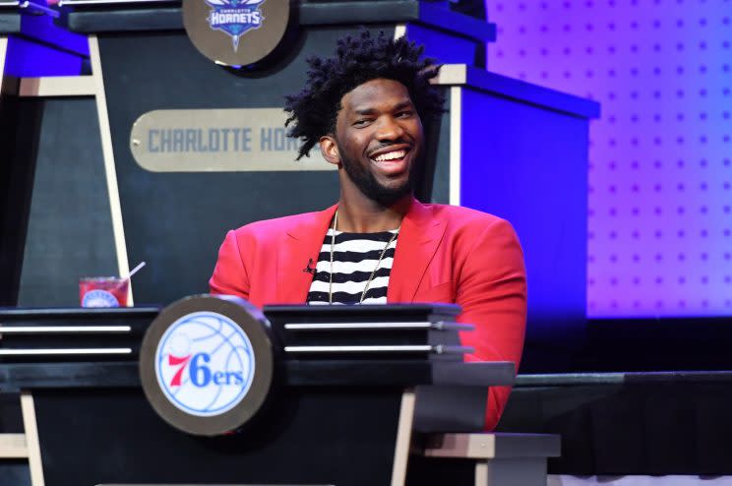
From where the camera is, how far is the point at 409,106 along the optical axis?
4750mm

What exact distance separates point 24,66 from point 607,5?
2147 millimetres

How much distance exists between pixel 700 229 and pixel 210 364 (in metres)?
4.66

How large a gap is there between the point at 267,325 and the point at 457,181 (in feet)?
8.56

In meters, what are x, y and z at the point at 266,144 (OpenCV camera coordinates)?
(-0.23, -0.23, 5.82)

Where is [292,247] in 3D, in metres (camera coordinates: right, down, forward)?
(-0.14, 0.01, 4.82)

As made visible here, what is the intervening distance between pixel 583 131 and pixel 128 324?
345cm

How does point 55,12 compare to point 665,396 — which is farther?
point 55,12

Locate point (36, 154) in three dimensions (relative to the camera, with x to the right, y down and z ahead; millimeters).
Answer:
(-810, -217, 6187)

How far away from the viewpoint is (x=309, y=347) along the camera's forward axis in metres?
3.02

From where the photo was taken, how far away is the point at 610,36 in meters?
7.61

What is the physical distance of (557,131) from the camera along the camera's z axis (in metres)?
6.25

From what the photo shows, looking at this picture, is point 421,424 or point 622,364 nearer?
point 421,424

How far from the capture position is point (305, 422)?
3.06 m

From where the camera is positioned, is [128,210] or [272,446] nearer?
[272,446]

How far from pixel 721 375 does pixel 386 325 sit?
2007mm

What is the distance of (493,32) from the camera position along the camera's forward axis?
606 cm

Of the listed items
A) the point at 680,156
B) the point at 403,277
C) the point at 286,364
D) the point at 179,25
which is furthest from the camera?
the point at 680,156

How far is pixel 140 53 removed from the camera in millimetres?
5914

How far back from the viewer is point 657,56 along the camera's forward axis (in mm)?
7547

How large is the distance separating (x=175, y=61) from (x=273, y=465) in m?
2.90

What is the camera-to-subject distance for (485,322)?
424 centimetres

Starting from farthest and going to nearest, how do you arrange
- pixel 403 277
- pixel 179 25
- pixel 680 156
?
pixel 680 156 > pixel 179 25 > pixel 403 277
